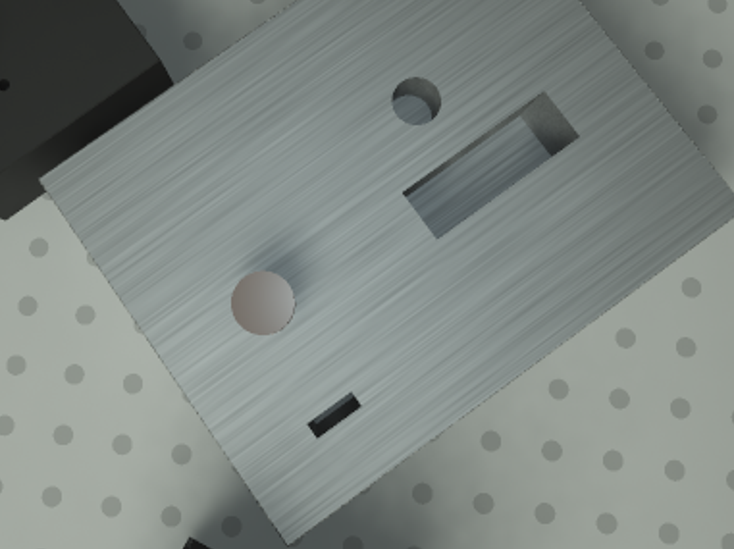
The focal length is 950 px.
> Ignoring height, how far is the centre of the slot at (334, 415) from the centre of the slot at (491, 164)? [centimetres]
9.2
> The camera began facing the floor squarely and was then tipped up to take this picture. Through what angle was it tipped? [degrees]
5
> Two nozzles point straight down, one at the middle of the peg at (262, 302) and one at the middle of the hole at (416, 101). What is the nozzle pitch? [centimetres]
8.1
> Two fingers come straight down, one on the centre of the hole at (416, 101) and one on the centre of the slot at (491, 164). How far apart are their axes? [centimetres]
3.1
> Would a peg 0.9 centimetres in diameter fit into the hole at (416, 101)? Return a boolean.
True
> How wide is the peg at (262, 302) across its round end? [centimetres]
1.9
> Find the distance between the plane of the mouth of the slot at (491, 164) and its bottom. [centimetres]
3.6
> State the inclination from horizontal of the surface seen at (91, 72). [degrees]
0
